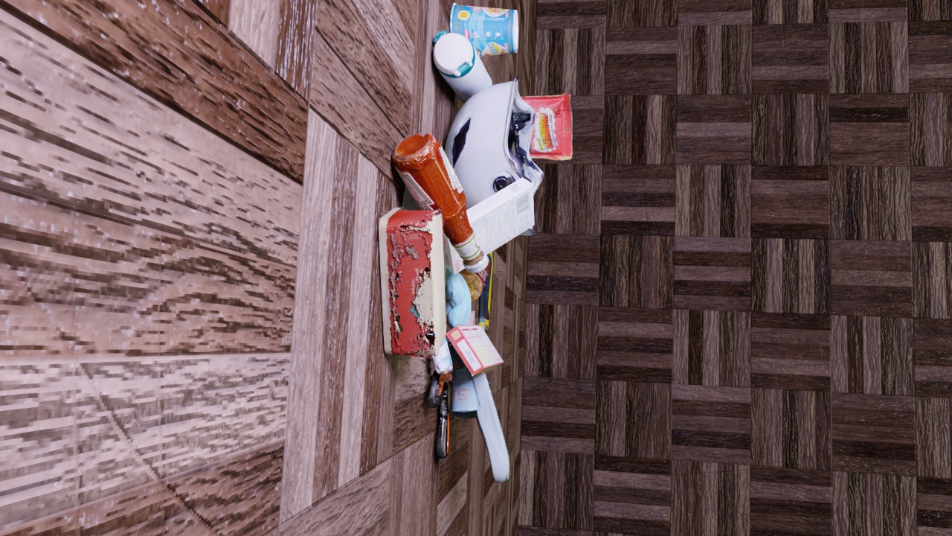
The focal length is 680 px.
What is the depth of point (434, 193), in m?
0.833
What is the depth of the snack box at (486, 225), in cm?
100.3
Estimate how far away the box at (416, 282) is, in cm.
80.9
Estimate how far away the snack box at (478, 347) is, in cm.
110.1
